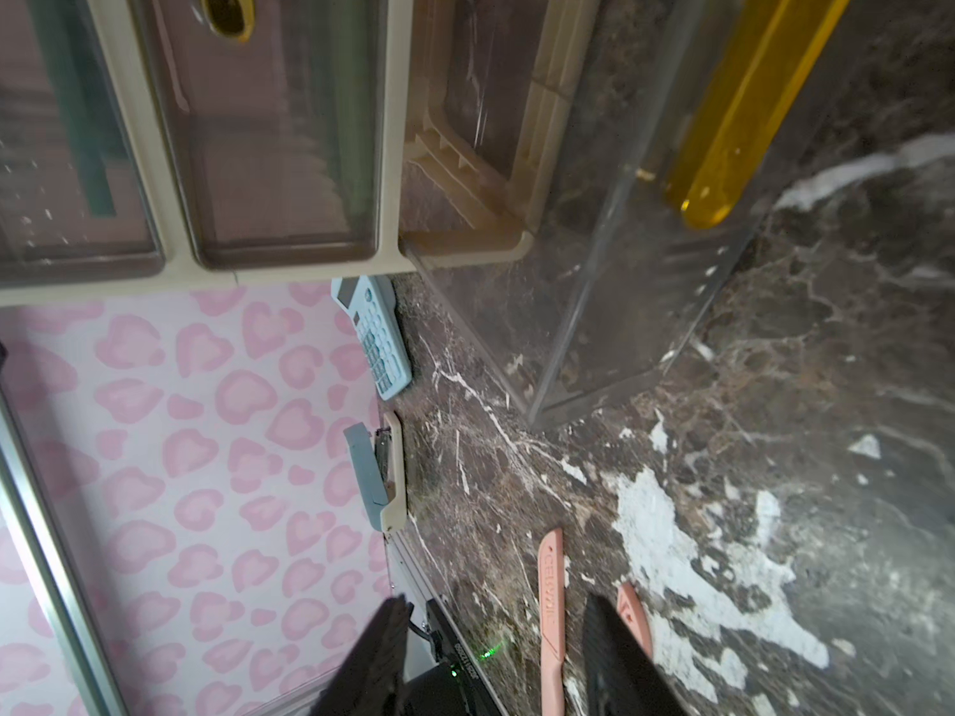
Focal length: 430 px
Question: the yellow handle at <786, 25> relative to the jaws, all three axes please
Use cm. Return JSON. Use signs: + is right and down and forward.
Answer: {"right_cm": 4.9, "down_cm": -10.5, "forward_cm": 2.7}

